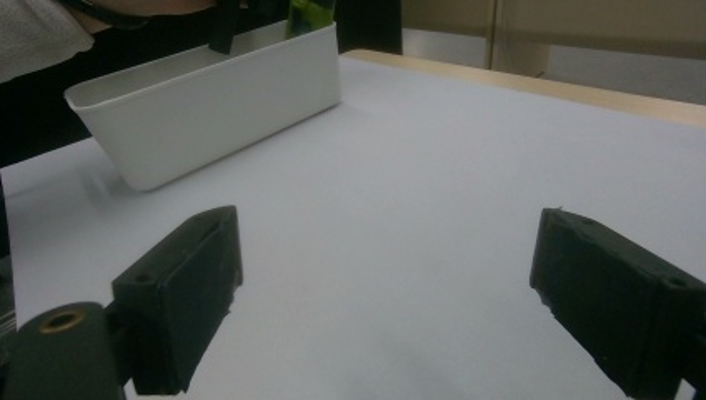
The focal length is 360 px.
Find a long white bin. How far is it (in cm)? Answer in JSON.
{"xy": [182, 109], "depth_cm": 33.8}
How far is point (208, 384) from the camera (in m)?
0.194
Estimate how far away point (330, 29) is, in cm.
40.0
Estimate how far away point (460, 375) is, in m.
0.180
